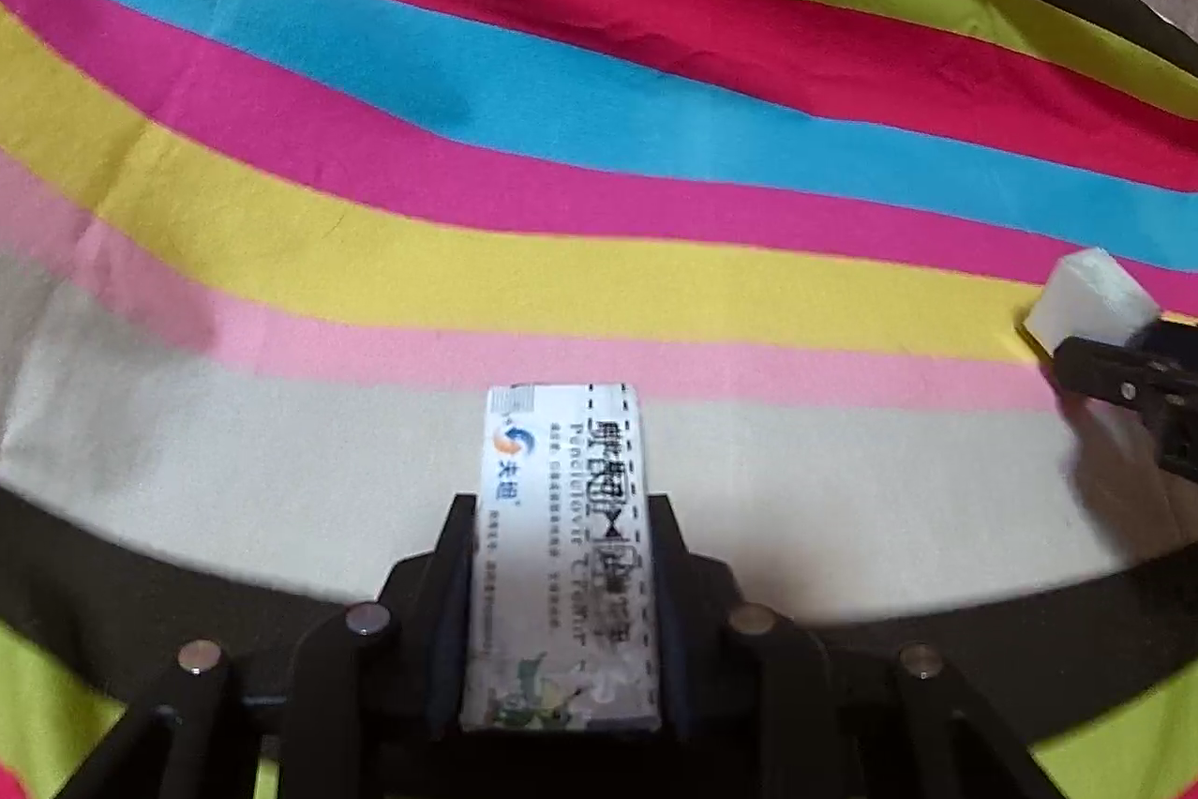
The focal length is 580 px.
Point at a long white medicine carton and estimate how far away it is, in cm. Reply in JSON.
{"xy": [561, 527], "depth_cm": 10.8}
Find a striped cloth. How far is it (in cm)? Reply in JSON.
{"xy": [460, 151], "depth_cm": 19.9}
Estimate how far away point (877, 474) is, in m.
0.133
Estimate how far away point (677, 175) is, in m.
0.210
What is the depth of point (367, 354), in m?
0.155
